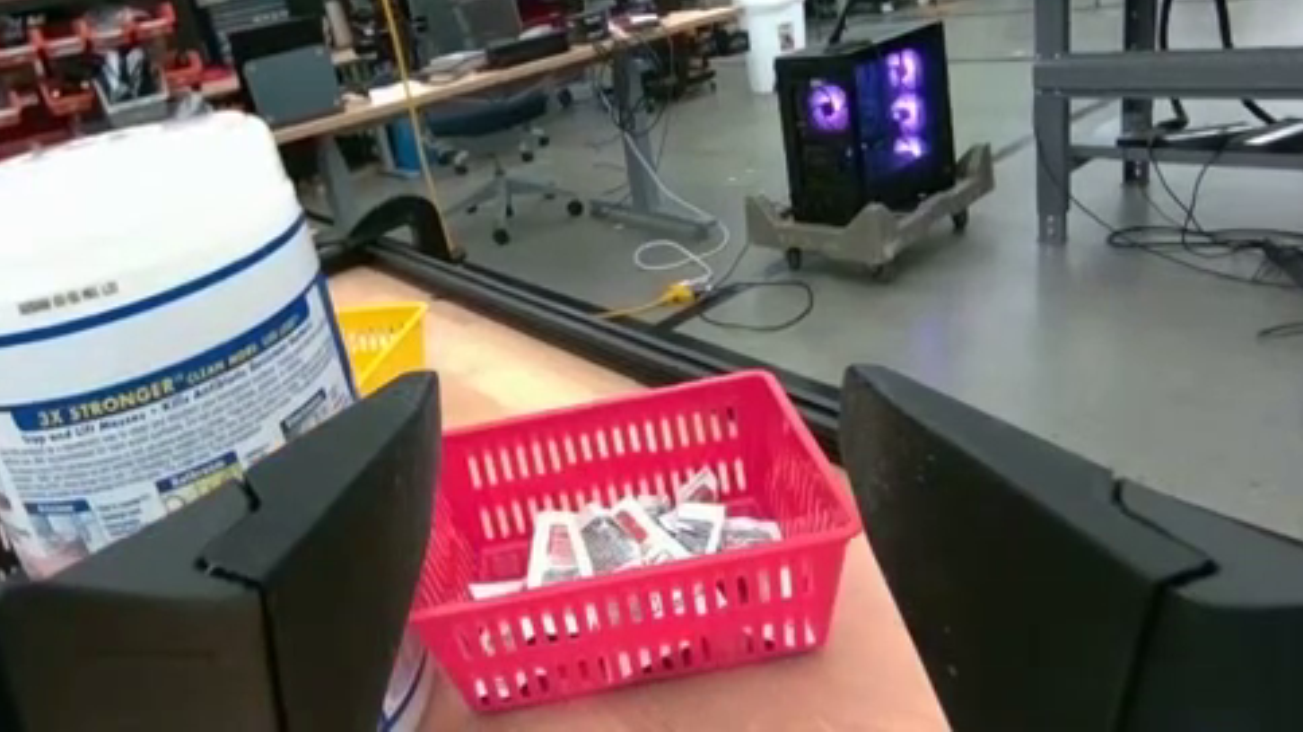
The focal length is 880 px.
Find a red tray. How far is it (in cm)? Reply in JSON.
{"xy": [714, 612], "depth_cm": 29.7}
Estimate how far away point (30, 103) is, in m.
1.822
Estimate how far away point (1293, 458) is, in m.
1.461
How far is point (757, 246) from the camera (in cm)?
280.2
